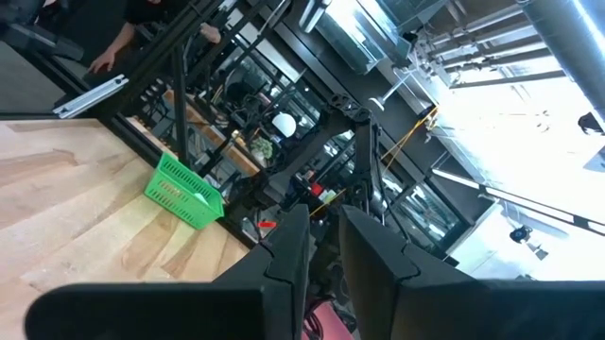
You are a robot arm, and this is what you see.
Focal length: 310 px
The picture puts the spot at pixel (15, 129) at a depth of 1.4 feet.
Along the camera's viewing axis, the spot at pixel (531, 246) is 14.0 feet out.
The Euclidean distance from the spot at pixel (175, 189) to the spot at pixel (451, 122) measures 14.9 feet.
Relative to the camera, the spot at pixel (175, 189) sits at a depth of 1.8 feet.
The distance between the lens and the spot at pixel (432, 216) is 15.3 feet.
